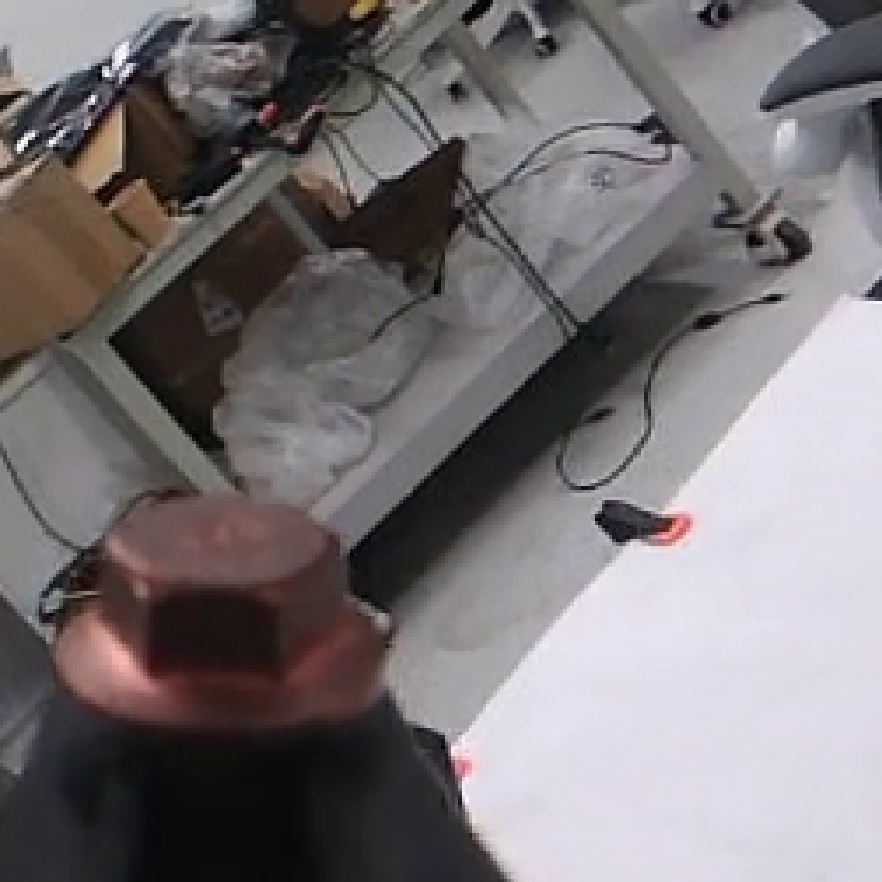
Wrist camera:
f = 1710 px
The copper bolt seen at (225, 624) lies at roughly 9.9 centimetres from the camera.
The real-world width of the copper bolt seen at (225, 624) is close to 1.7 centimetres.
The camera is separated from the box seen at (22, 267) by 238.6 centimetres.
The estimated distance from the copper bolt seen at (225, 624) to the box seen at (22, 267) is 230.2 centimetres.
